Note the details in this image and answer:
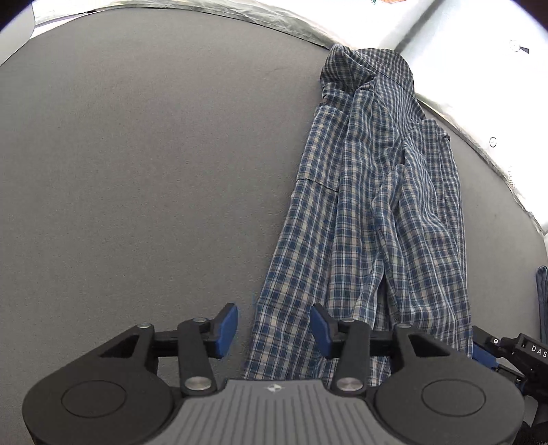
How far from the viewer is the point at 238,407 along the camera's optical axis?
5.1cm

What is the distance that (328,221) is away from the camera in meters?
0.214

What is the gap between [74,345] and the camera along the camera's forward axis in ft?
0.418

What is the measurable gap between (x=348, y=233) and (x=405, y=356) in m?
0.143

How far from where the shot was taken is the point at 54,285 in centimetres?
13.4

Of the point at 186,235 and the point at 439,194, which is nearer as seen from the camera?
the point at 186,235

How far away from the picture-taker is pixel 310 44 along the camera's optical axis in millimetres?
355

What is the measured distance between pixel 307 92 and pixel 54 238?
325 mm

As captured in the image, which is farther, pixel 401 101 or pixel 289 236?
pixel 401 101

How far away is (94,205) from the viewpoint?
16.3 centimetres

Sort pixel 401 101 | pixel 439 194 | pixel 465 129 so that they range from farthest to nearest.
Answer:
pixel 465 129 > pixel 401 101 > pixel 439 194

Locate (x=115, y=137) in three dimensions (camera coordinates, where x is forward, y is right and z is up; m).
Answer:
(0.186, -0.145, 0.102)

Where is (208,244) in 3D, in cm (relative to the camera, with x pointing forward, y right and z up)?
(18.3, -4.7, 0.3)

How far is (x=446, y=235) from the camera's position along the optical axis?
0.216m

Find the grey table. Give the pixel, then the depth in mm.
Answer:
(137, 171), 183 mm

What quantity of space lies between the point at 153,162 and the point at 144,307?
12.0 cm

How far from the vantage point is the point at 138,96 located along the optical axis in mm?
208

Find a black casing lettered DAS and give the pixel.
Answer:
[527,349]

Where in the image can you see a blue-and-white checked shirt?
[373,205]

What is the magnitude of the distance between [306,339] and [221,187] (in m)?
0.136
